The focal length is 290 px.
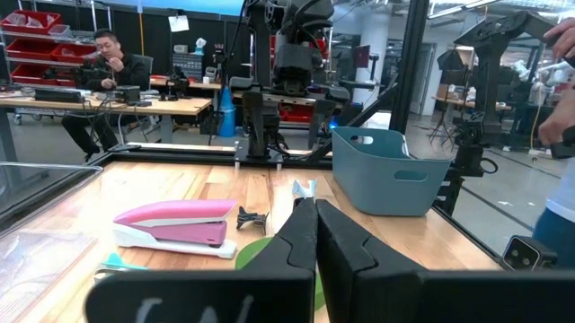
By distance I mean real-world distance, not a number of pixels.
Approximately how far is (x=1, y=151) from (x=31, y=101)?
775 millimetres

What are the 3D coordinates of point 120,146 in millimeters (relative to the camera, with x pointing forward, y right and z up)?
(786, -460, 48)

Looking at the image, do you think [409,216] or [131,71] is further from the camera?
[131,71]

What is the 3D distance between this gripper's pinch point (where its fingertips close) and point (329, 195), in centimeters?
52.7

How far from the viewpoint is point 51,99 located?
6.261 ft

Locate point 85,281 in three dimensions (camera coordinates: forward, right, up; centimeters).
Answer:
(33.6, -23.8, -13.7)

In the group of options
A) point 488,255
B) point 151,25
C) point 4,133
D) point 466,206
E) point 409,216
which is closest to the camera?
point 488,255

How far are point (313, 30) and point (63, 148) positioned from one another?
12.500 feet

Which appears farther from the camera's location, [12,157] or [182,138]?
[182,138]

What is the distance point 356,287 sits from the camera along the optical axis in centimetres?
6.1

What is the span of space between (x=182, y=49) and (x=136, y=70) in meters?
2.047

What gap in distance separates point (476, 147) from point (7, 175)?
326.0 centimetres

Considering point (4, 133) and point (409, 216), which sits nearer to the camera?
point (409, 216)

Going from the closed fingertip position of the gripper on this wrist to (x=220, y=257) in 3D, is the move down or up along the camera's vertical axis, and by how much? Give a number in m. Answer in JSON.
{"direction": "down", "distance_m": 0.108}

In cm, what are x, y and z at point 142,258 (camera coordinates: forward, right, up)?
(38.1, -19.5, -12.5)

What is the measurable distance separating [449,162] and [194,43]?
476.2cm

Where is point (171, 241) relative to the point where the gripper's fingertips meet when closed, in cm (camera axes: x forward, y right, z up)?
(28.9, -17.3, -8.8)

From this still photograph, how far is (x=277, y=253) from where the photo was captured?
0.216 ft

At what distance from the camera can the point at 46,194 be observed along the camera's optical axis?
0.515 metres

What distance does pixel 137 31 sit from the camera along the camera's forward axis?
4.425 metres

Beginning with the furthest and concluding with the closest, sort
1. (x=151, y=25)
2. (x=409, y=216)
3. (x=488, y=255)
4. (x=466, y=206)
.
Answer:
(x=151, y=25) → (x=466, y=206) → (x=409, y=216) → (x=488, y=255)

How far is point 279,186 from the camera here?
2.145 feet

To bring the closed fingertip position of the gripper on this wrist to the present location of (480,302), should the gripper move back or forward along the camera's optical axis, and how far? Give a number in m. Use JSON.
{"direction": "back", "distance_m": 0.075}

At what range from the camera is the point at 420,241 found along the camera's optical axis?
0.476 m

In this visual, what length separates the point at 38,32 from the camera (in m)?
3.884

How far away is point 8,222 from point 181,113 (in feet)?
5.382

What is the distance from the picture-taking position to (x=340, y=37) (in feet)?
14.316
